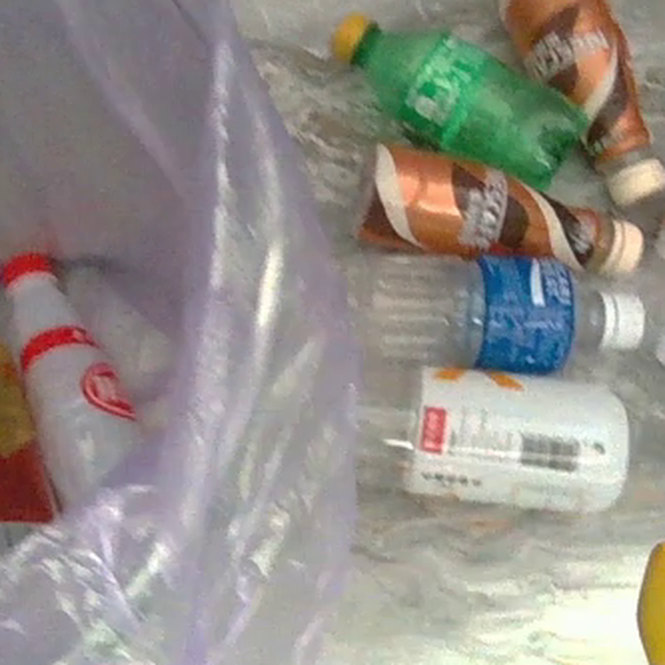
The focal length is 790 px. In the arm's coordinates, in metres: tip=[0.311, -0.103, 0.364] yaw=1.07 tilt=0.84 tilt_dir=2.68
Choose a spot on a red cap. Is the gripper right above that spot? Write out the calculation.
Red cap: at (26, 268)
Where the gripper would land: (272, 602)
Gap right in the picture ≈ -0.151 m
Gap up in the picture ≈ 0.190 m
Picture right, in the arm's axes = (cos(yaw), sin(yaw)) = (cos(1.07), sin(1.07)) = (0.480, 0.877)
Picture up, in the arm's axes = (-sin(yaw), cos(yaw)) = (-0.877, 0.480)
Move = gap right × picture right + gap up × picture up = -0.151 × (0.480, 0.877) + 0.190 × (-0.877, 0.480) = (-0.239, -0.041) m
Goal = tip + move = (0.311, -0.103) + (-0.239, -0.041) = (0.072, -0.144) m
Length of the move = √((-0.239)² + (-0.041)²) = 0.242 m
Lined up (within 0.02 m)? 0.242 ≥ 0.02, so no
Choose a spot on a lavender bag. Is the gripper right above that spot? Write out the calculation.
Lavender bag: at (240, 216)
Where the gripper would land: (272, 602)
Gap right in the picture ≈ -0.006 m
Gap up in the picture ≈ 0.077 m
Picture right, in the arm's axes = (cos(yaw), sin(yaw)) = (cos(1.07), sin(1.07)) = (0.480, 0.877)
Picture up, in the arm's axes = (-sin(yaw), cos(yaw)) = (-0.877, 0.480)
Move = gap right × picture right + gap up × picture up = -0.006 × (0.480, 0.877) + 0.077 × (-0.877, 0.480) = (-0.070, 0.032) m
Goal = tip + move = (0.311, -0.103) + (-0.070, 0.032) = (0.241, -0.071) m
Length of the move = √((-0.070)² + 0.032²) = 0.077 m
Lined up (within 0.02 m)? 0.077 ≥ 0.02, so no
